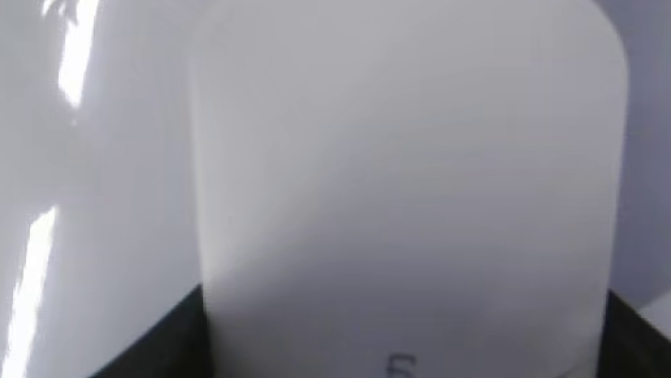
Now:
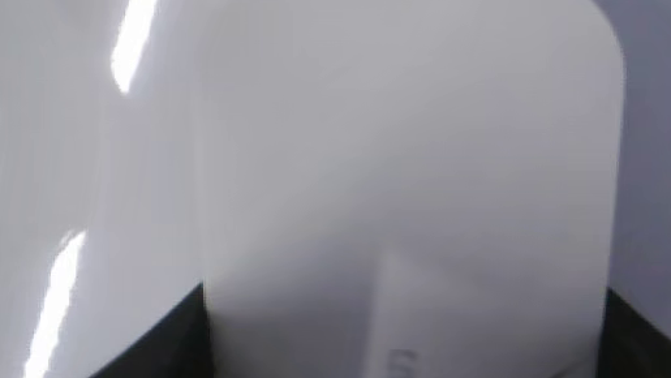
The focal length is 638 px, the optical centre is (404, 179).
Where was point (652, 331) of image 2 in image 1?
on the gripper
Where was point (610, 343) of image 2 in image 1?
on the gripper
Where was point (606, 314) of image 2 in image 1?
on the gripper
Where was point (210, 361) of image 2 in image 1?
on the gripper
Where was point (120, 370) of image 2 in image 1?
on the gripper
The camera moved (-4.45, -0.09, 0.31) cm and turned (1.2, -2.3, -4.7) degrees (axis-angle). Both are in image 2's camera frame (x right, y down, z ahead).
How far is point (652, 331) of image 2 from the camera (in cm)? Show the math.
Same point in image 1: it moves with the camera, so can't triangulate
Depth: about 9.3 cm
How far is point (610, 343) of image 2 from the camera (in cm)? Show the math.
Same point in image 1: it moves with the camera, so can't triangulate
Depth: about 9.1 cm
